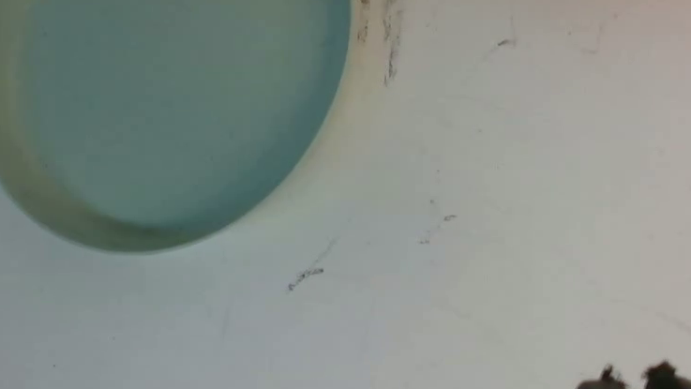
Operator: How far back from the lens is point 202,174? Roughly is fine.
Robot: It's about 0.37 meters away.
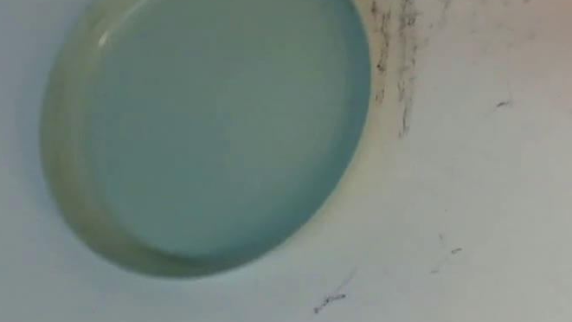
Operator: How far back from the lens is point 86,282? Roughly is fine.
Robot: It's about 0.42 meters away.
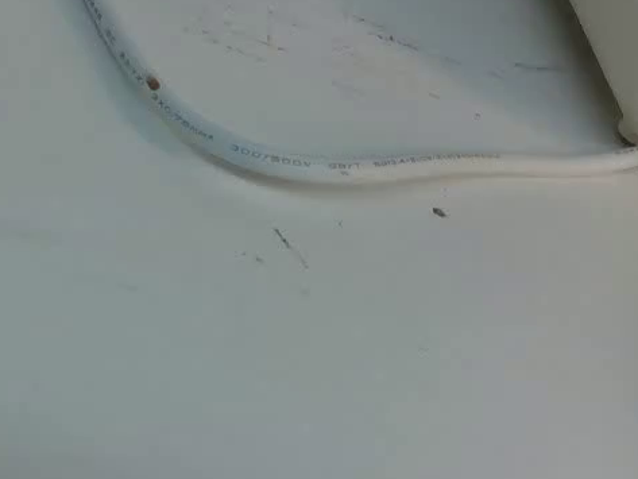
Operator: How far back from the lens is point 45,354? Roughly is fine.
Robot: It's about 0.25 meters away.
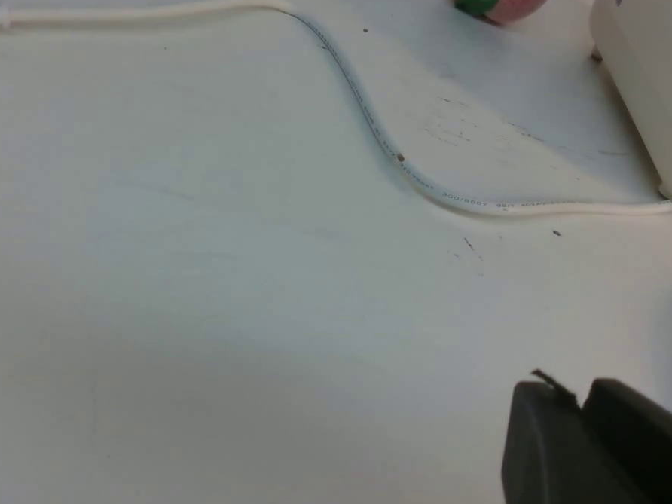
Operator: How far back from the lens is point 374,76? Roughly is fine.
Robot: It's about 0.40 meters away.
